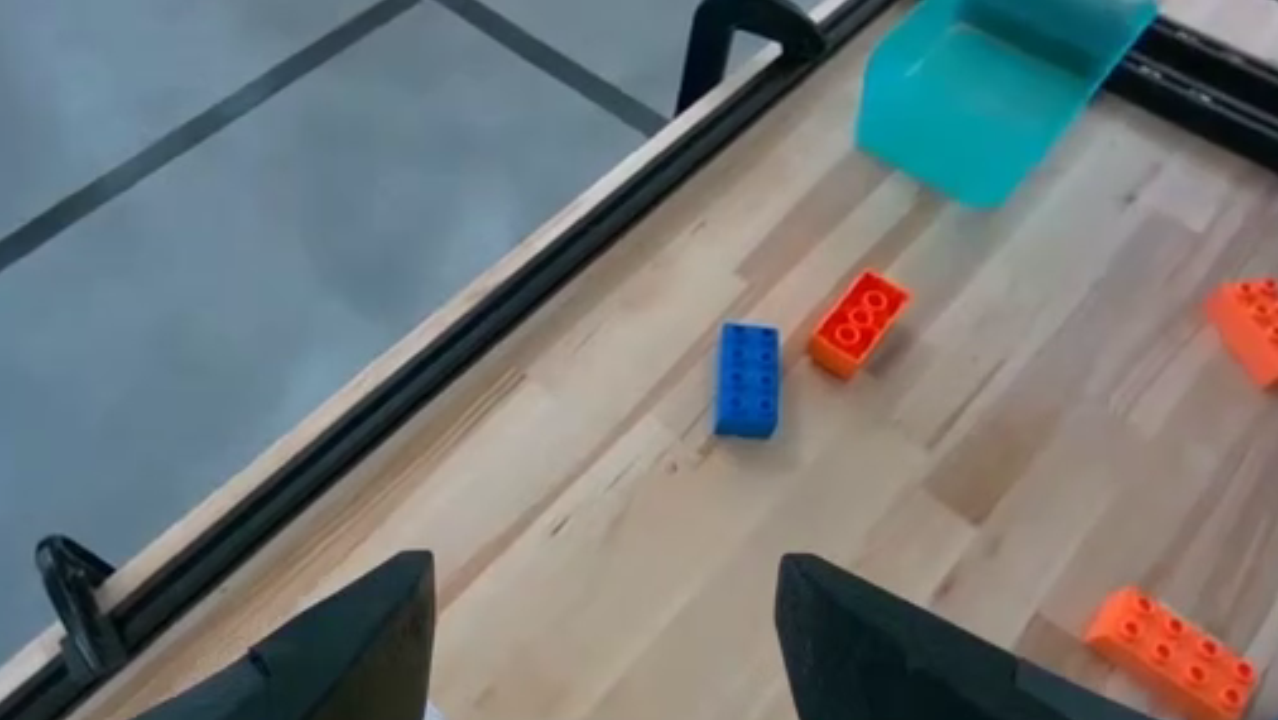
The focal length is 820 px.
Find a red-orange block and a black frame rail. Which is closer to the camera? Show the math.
Red-orange block: at (1150, 642), depth ~ 38.6 cm
Black frame rail: at (1243, 104), depth ~ 55.7 cm
Depths: 38.6 < 55.7
Closer to the camera: red-orange block
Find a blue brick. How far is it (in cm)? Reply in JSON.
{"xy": [751, 344], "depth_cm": 46.4}
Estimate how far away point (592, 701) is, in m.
0.395
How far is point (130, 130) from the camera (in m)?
1.861
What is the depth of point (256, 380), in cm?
155.3
